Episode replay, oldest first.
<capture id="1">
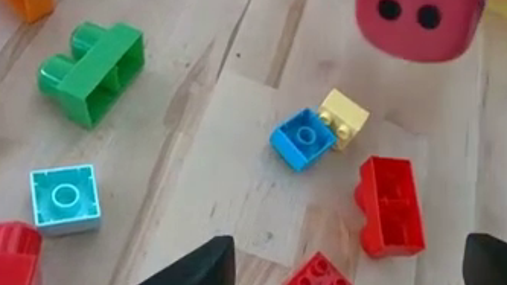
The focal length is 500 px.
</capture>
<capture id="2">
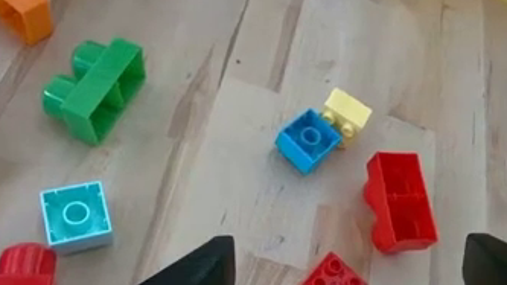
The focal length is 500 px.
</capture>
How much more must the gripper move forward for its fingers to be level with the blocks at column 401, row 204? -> 196 millimetres
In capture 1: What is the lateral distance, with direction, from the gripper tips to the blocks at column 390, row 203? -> right by 41 millimetres
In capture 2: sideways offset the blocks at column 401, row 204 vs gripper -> right by 48 millimetres
